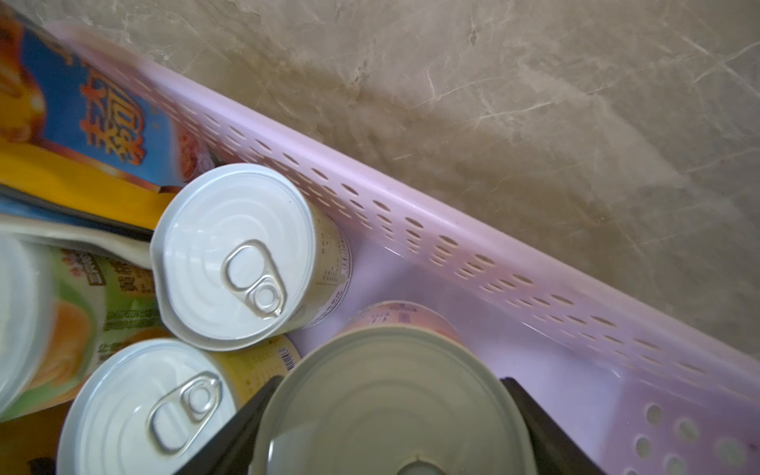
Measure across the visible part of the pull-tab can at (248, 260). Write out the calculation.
True size: about 7.6 cm
Edge pixels: (218, 168), (273, 335)
Apparent size = sqrt((273 - 218)^2 + (335 - 168)^2) = 176 px
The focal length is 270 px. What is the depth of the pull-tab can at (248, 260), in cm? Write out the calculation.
Depth = focal length * true size / apparent size = 270 * 7.6 / 176 = 11.7 cm
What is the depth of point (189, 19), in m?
0.225
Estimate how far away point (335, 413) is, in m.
0.073
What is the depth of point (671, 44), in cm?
18.6
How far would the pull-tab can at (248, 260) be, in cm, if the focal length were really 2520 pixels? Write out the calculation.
Depth = focal length * true size / apparent size = 2520 * 7.6 / 176 = 108.8 cm
